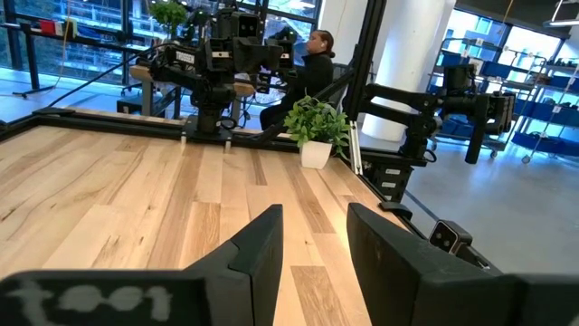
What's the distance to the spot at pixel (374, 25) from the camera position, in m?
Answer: 0.736 m.
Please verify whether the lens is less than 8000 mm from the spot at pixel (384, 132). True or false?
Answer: True.
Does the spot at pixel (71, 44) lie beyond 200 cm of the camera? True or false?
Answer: True.
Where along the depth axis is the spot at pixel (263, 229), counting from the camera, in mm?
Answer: 81 mm.
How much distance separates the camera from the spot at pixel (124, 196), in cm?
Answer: 44.5 cm.
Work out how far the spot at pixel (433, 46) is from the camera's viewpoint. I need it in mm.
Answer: 3692 mm.
